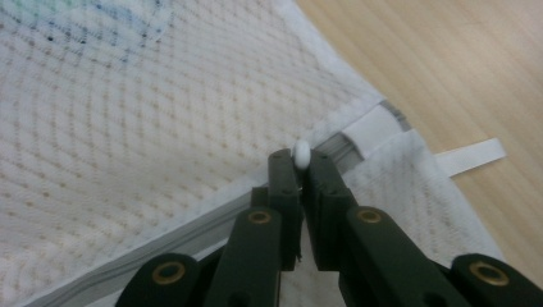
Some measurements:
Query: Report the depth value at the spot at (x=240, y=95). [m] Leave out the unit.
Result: 0.136
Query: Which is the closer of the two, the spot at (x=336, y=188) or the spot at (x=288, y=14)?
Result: spot at (x=336, y=188)
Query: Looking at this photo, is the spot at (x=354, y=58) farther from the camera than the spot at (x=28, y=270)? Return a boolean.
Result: true
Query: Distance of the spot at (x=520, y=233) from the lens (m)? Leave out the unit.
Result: 0.129
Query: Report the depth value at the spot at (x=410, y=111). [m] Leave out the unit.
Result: 0.141
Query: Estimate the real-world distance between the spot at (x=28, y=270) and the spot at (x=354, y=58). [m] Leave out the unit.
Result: 0.178
